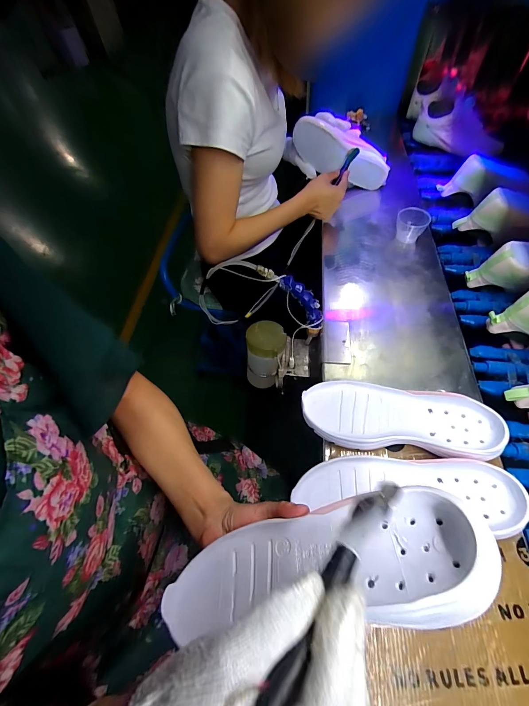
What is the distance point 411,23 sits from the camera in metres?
0.745

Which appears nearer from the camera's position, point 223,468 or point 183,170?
point 223,468

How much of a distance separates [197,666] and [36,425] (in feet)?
0.591

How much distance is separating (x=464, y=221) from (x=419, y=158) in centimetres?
39.4

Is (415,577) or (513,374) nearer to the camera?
(415,577)

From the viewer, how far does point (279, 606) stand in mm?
161

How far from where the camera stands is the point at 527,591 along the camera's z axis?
32.9 cm

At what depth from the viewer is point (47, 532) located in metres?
0.201

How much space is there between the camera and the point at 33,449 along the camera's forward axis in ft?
0.662

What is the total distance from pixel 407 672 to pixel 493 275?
0.612 meters

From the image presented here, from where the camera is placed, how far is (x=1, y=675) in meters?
0.196

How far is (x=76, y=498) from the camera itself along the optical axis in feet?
0.752

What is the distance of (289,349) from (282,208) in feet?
0.952

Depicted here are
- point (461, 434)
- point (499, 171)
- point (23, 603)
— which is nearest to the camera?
point (23, 603)

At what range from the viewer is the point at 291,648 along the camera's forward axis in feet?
0.504

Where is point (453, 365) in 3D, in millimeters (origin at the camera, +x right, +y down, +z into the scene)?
(299, 19, 475)

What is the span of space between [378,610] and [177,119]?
2.178 feet

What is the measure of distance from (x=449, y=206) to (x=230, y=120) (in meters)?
0.610

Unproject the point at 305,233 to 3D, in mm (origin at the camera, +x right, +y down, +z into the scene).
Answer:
(92, -272, 683)

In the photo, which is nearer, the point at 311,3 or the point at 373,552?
the point at 373,552

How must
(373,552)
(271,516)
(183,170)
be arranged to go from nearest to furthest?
1. (373,552)
2. (271,516)
3. (183,170)

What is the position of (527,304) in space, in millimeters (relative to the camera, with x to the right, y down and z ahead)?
(412, -76, 468)

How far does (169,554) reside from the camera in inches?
14.64
